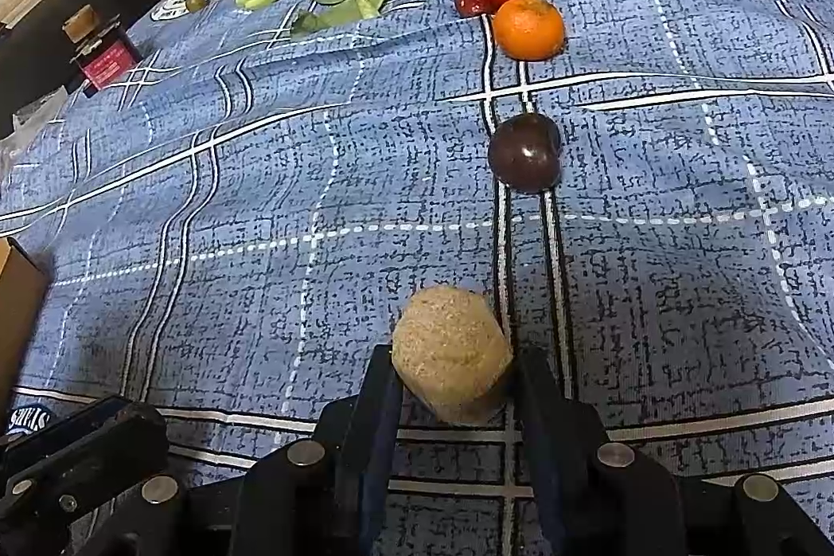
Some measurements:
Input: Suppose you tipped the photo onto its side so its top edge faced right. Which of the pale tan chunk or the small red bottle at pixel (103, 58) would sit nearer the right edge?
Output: the small red bottle
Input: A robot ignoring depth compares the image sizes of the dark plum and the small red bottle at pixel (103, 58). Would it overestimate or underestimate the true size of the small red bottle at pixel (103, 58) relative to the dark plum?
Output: underestimate
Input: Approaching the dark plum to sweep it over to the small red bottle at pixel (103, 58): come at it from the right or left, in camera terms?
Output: right
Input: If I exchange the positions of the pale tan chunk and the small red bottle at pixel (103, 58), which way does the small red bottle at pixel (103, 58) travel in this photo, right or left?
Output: right
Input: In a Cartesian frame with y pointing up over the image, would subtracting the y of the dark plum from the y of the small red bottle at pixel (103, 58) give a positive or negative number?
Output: positive
